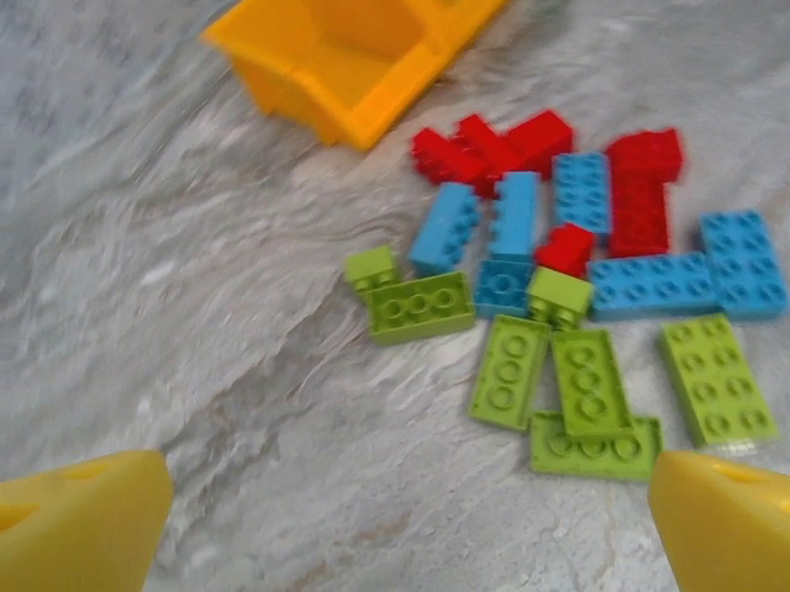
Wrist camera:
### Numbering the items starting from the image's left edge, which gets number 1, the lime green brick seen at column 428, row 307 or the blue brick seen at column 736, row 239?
the lime green brick

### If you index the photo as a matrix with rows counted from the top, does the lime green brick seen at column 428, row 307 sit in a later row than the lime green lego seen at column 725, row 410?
no

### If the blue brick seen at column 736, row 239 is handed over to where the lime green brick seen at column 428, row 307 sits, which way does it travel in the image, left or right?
left

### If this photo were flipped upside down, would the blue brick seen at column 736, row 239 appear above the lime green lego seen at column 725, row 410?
no

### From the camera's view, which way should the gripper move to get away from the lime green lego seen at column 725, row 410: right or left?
left

